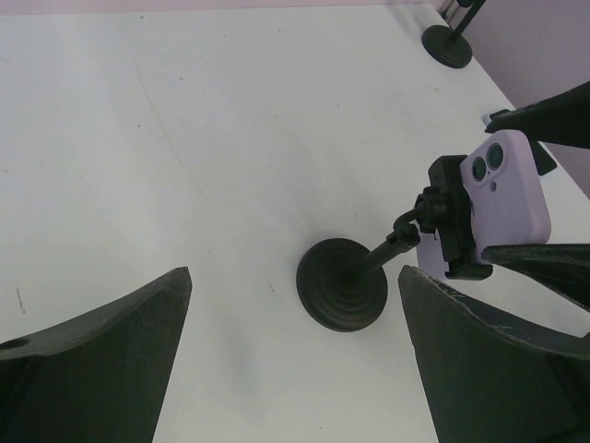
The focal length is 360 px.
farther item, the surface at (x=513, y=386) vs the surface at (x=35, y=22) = The surface at (x=35, y=22)
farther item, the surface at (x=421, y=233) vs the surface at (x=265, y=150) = The surface at (x=265, y=150)
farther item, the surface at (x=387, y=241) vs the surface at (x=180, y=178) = The surface at (x=180, y=178)
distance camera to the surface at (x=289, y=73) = 575 millimeters
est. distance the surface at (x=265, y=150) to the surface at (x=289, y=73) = 166 millimeters
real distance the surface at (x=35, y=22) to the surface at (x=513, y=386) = 638 millimeters
